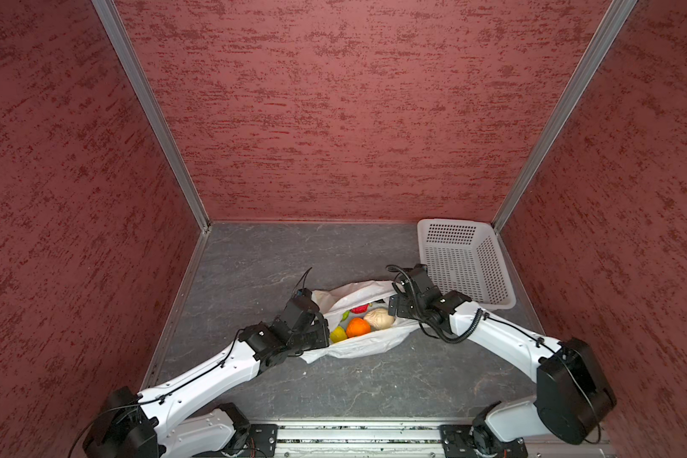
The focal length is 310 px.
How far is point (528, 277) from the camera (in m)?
1.100
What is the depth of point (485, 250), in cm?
108.6
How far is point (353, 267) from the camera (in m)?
1.104
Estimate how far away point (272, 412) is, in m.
0.798
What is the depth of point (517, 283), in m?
1.131
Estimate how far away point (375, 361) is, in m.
0.889
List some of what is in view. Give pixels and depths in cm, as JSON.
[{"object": "aluminium front rail frame", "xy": [406, 455], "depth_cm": 74.6}]
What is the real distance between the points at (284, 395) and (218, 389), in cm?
36.7
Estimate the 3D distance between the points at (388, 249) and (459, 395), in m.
0.535
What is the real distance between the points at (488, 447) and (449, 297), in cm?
34.1
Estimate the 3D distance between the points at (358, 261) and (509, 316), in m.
0.525
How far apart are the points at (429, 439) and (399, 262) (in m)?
0.565
